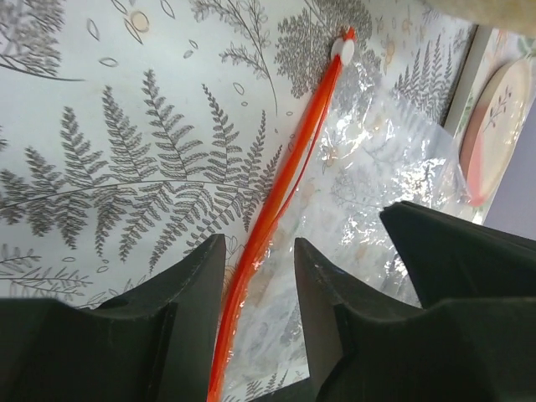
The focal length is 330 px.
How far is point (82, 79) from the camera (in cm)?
12.8
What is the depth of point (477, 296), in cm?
14.6
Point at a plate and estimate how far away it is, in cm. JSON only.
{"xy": [490, 140], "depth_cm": 46.5}
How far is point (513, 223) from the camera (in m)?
0.66
